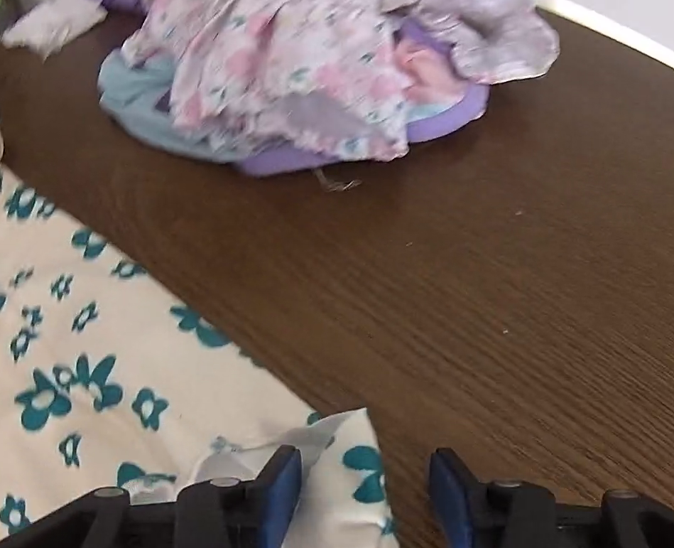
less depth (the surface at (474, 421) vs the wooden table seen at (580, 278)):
the surface at (474, 421)
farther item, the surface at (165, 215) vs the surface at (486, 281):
the surface at (165, 215)
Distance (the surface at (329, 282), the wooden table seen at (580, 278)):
10.7 centimeters
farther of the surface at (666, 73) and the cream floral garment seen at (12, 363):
the surface at (666, 73)
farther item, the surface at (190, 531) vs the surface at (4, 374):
the surface at (4, 374)
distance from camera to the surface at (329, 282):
21.7 centimeters
